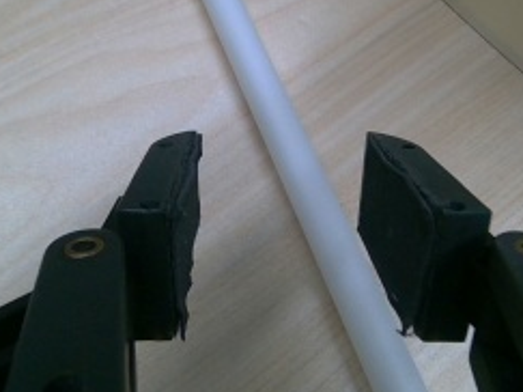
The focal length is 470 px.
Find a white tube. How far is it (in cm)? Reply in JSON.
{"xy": [349, 274], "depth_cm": 12.3}
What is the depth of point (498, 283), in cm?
6.7
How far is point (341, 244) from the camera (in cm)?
12.7
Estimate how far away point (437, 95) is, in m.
0.155
